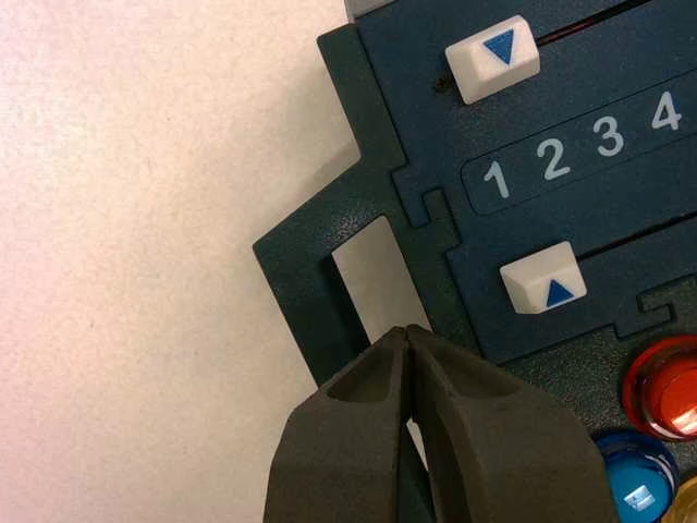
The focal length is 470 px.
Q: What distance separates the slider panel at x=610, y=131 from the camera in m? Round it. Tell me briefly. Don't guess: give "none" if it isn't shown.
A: Around 0.11 meters.
